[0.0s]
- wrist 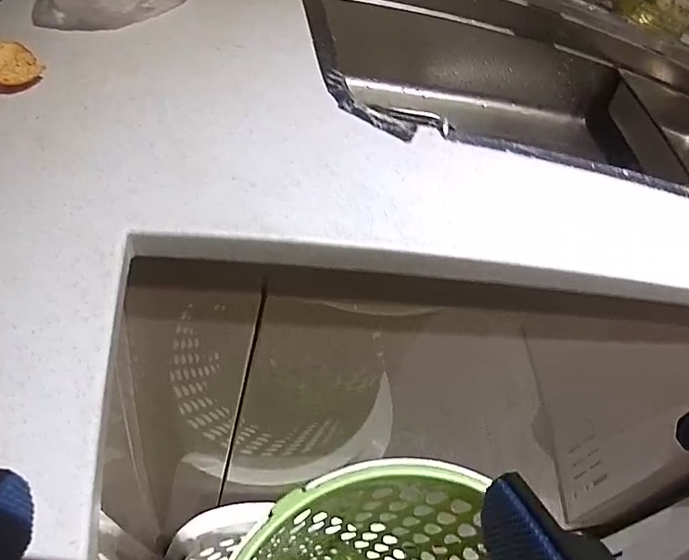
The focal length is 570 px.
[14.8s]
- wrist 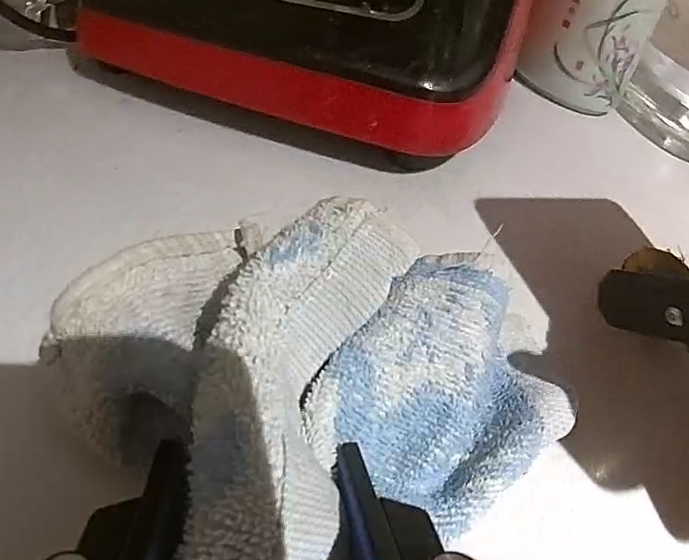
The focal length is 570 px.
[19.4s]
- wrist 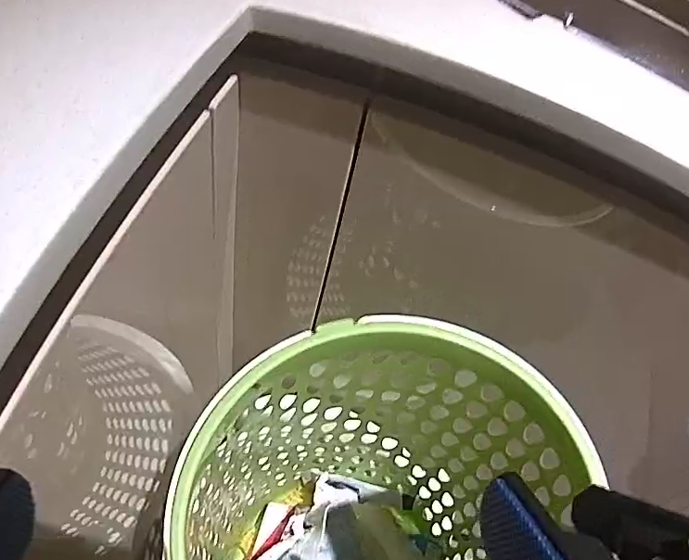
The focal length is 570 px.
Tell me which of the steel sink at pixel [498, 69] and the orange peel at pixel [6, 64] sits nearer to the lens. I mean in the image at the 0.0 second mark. The orange peel
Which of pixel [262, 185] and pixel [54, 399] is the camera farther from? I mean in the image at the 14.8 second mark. Pixel [262, 185]
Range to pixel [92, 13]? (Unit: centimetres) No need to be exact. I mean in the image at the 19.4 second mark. 26 cm
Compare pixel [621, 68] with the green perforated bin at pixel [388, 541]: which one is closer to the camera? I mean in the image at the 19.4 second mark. Pixel [621, 68]
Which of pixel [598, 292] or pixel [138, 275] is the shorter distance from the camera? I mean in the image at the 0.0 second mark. Pixel [138, 275]
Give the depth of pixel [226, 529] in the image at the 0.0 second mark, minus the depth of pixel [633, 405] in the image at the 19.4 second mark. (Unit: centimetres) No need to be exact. 13 cm
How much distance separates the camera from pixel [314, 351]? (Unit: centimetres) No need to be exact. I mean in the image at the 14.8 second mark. 11 cm
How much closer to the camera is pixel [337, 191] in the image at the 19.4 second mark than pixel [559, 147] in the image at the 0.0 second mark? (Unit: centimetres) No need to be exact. 37 cm
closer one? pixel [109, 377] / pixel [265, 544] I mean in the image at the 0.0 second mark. Pixel [109, 377]
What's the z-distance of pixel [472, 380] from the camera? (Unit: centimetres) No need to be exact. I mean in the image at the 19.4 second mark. 38 cm
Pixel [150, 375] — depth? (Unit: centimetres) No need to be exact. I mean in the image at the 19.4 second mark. 36 cm
